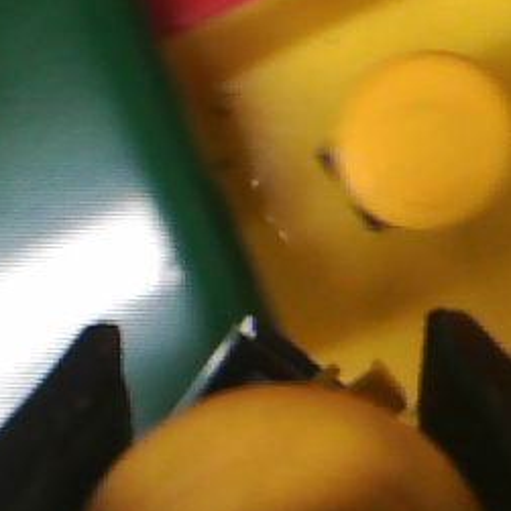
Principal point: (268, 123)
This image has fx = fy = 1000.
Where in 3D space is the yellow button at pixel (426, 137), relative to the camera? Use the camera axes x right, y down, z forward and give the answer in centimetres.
(3.3, 0.3, 20.9)

